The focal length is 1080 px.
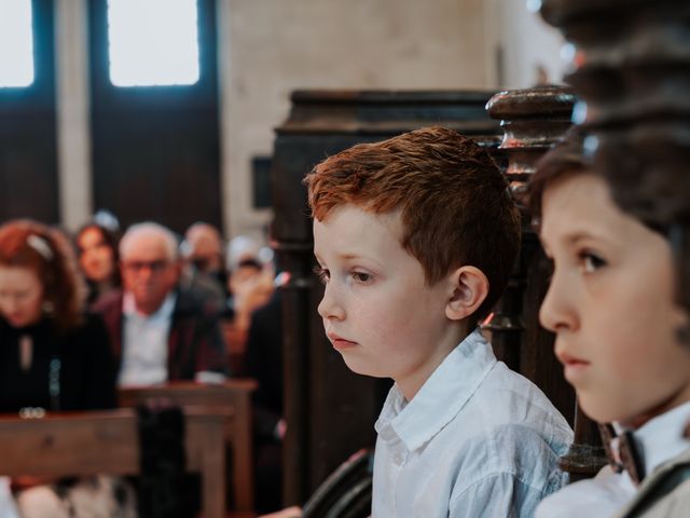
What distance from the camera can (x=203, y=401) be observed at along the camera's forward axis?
526 cm

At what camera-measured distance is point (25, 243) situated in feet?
16.0

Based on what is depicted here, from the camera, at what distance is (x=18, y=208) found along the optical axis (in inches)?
583

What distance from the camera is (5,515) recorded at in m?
4.37

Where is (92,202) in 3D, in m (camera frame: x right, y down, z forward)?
(-3.45, -0.77, 14.75)

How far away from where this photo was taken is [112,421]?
4.45 meters

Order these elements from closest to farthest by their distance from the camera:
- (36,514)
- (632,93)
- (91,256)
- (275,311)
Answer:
(632,93) → (36,514) → (275,311) → (91,256)

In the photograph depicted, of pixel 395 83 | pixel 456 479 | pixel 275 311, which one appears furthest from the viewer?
pixel 395 83

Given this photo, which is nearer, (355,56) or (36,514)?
(36,514)

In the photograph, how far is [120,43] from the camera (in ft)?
48.1

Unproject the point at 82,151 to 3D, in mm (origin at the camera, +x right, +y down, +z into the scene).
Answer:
(-3586, -1465, 14758)

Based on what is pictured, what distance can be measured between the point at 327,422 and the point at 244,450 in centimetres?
312

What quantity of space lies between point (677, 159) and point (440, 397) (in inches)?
33.2

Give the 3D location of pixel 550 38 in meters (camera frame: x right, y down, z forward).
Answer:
(1.62, -1.73, 8.50)

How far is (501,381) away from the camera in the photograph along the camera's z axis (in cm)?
142

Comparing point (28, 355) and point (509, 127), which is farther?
point (28, 355)

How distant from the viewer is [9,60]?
48.5 feet

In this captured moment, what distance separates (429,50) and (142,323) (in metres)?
9.31

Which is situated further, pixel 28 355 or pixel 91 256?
pixel 91 256

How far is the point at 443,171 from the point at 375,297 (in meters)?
0.20

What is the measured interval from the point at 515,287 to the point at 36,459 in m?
3.21

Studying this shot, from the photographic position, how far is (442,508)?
1325 millimetres

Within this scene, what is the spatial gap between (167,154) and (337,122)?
12.9 meters
